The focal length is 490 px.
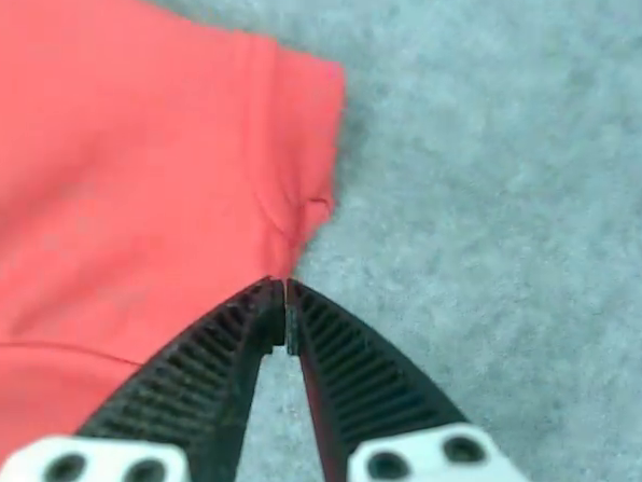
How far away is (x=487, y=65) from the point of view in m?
0.172

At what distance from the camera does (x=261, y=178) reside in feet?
0.519

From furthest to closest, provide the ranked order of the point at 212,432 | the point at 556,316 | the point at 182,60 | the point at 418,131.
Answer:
the point at 556,316, the point at 418,131, the point at 182,60, the point at 212,432

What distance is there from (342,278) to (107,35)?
0.112m

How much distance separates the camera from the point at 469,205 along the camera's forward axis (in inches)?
7.18

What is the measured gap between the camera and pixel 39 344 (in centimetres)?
16.5

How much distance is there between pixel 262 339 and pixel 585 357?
0.494ft

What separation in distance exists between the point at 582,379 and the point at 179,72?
195mm

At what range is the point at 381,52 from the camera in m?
0.166

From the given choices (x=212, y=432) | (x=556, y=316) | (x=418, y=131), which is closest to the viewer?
(x=212, y=432)

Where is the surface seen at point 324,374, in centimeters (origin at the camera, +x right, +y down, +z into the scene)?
(0.1, 2.7, 9.8)

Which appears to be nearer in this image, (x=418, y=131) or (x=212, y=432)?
(x=212, y=432)

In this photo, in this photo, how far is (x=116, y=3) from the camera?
0.149m

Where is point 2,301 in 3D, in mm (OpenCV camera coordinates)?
(-105, 20, 161)

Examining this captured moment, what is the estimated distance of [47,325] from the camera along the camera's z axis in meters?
0.165

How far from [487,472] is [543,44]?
15.3cm

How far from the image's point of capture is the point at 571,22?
0.566 ft

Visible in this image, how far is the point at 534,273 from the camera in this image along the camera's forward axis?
7.57 inches

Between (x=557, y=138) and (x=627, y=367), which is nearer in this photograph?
(x=557, y=138)

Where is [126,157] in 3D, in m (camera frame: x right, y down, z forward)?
(-0.062, -0.027, 0.156)

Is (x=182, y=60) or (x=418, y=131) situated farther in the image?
(x=418, y=131)

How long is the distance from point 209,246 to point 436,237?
0.272ft
